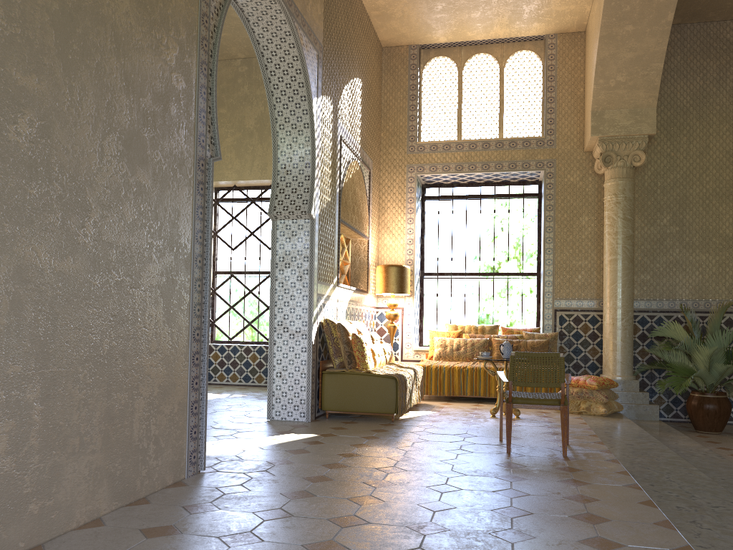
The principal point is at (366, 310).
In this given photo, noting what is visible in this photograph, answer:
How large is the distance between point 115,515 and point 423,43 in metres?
12.8

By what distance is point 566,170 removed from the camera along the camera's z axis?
13748 mm

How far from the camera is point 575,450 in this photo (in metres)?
7.83

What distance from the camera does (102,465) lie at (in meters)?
4.73

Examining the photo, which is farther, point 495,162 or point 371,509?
point 495,162

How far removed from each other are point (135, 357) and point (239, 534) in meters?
1.70

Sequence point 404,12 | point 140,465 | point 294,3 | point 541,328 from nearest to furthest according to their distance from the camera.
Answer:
point 140,465
point 294,3
point 404,12
point 541,328

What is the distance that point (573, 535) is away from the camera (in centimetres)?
453

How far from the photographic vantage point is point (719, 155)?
1309cm

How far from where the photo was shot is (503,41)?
1433cm

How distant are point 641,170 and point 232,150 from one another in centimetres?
938

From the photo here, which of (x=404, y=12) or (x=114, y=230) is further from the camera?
(x=404, y=12)

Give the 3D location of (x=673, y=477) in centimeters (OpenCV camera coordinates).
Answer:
(312, 170, 645)

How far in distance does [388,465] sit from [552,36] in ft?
36.6

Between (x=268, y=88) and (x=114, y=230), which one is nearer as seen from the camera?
(x=114, y=230)

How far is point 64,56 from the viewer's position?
4.27 meters

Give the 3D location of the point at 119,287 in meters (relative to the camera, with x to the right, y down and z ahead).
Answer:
(-1.92, -0.18, 4.91)

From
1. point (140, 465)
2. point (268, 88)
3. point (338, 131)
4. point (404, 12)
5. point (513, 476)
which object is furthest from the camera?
point (404, 12)

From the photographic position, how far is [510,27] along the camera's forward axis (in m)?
13.7

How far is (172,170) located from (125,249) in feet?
3.38

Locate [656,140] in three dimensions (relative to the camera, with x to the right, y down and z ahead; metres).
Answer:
(6.11, -3.58, 13.37)

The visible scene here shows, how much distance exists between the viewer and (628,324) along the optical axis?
41.2 ft

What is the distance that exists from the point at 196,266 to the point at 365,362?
4.40 meters
